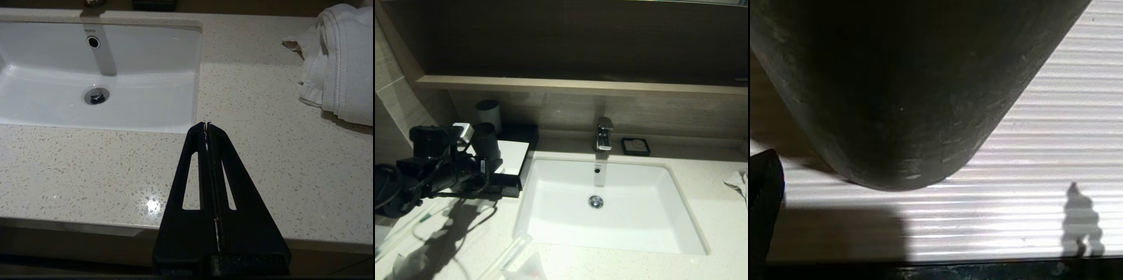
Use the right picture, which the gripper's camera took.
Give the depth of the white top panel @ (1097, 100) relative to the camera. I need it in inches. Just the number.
7.0

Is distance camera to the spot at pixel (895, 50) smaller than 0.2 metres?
yes

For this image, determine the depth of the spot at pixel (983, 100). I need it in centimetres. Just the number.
9.8

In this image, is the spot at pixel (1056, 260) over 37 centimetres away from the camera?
no

